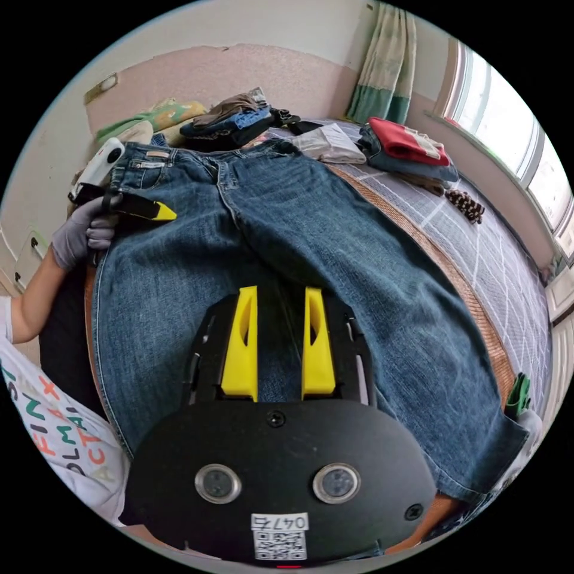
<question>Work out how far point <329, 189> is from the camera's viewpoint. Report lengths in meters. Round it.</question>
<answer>0.41</answer>
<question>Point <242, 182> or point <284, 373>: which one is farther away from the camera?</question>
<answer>point <242, 182></answer>
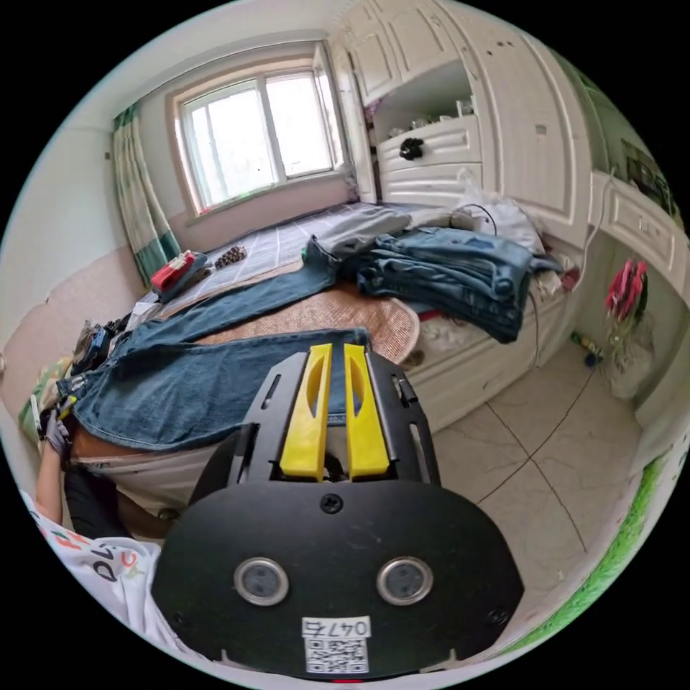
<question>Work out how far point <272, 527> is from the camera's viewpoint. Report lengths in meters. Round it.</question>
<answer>0.04</answer>
